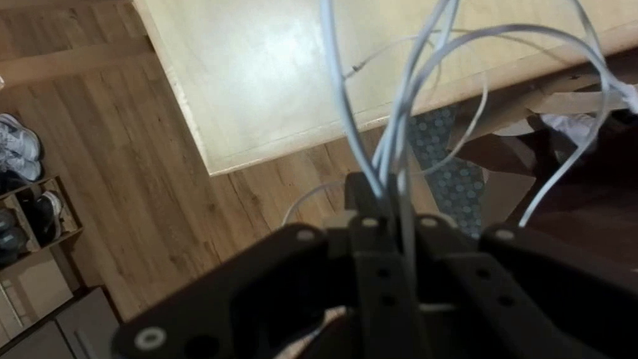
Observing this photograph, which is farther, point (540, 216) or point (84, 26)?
point (84, 26)

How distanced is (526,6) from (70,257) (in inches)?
80.43

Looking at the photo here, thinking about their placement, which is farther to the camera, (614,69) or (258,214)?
(258,214)

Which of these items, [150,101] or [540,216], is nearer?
[540,216]

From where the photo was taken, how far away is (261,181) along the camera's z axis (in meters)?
1.526

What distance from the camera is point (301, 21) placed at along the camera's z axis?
51.6 cm

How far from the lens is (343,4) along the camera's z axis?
0.493 meters

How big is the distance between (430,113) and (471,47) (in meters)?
0.337

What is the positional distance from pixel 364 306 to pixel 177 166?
5.261 feet

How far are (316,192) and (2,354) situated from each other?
4.029 ft

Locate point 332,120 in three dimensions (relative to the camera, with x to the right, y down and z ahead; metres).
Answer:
(0.016, -0.070, 0.545)

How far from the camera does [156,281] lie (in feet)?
6.082

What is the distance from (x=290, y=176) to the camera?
1487 mm

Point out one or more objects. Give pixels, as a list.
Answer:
- cable (401,113)

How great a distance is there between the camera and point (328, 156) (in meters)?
1.421

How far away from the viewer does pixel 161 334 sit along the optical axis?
0.282ft

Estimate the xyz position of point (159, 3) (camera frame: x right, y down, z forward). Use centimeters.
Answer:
(-20.0, -22.1, 56.2)

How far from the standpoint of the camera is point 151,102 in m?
1.548
